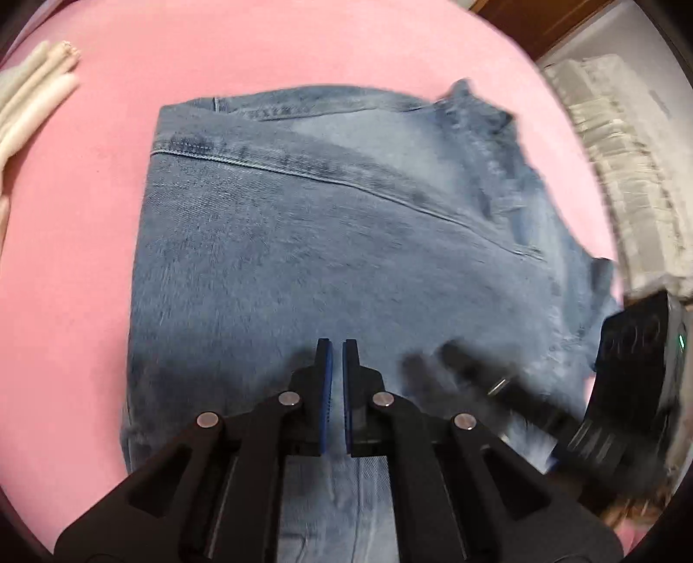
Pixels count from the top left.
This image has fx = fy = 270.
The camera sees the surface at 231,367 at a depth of 13.6 cm.
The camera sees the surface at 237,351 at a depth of 14.0 cm.
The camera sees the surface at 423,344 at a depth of 17.4 cm.
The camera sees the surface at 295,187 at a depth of 16.6 cm.
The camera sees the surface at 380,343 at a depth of 16.8 cm.
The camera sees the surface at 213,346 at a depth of 13.7 cm.
